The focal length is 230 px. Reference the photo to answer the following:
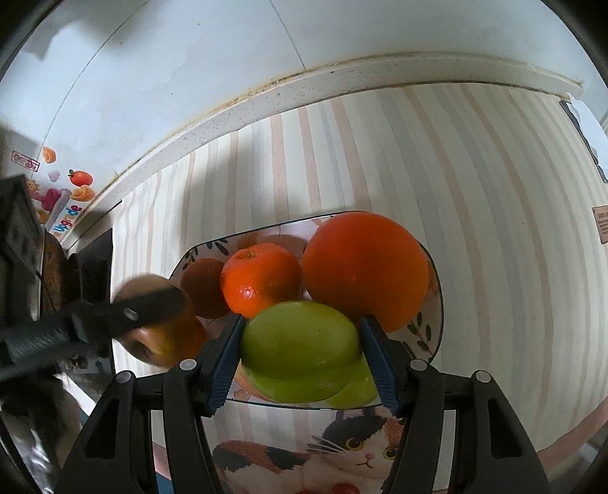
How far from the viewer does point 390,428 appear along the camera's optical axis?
16.1cm

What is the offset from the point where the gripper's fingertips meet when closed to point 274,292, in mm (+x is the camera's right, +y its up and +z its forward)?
(-20, 13, 30)

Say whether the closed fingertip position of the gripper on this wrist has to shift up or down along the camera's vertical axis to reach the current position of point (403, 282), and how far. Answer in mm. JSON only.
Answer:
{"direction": "up", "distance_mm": 23}

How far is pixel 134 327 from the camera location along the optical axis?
96 mm

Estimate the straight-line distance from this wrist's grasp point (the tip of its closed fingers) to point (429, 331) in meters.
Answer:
0.098

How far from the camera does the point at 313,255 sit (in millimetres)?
139

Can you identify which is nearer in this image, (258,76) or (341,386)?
(341,386)

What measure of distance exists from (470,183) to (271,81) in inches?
10.07

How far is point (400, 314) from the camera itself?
0.406 ft

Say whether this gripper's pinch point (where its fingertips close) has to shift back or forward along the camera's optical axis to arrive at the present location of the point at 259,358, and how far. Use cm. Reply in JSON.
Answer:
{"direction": "back", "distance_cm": 3.6}

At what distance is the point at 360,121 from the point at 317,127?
5.2 centimetres

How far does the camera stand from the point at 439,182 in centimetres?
19.0

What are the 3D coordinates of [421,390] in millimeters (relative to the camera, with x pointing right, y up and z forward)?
(37, -42, 58)

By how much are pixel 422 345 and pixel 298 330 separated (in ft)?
0.373

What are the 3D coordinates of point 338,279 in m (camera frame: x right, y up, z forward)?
(0.019, -0.012, 0.127)

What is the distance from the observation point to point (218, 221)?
0.870 ft

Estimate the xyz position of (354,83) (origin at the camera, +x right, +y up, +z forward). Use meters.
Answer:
(0.065, 0.217, 0.227)

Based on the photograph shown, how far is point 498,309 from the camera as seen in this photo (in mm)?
151

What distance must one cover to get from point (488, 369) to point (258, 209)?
285mm

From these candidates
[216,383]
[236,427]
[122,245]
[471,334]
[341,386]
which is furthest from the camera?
[122,245]

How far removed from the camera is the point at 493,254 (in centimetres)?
16.1

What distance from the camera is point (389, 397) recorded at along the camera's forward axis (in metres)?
0.067

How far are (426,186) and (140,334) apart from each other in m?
0.259

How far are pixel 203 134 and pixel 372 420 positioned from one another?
0.401 metres

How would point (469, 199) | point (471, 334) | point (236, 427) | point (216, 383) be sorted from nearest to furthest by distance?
point (216, 383) < point (471, 334) < point (469, 199) < point (236, 427)

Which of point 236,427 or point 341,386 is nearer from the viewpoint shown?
point 341,386

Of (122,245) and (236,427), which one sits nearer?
(236,427)
